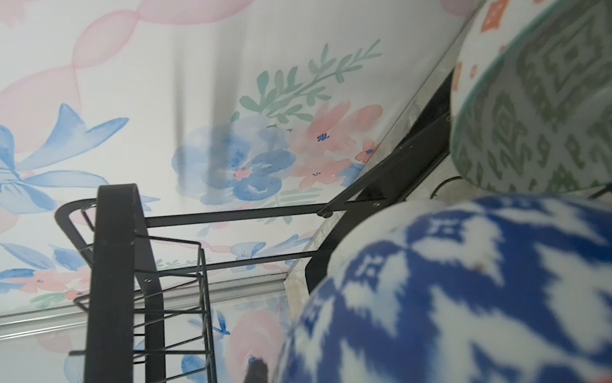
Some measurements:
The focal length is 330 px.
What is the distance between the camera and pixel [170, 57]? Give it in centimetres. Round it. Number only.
24
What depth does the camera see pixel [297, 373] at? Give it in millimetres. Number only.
66
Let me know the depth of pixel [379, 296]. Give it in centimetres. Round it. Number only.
6
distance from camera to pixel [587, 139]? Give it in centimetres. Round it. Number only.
16
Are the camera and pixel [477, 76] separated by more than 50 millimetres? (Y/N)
Y
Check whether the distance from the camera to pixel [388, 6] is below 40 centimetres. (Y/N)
Y
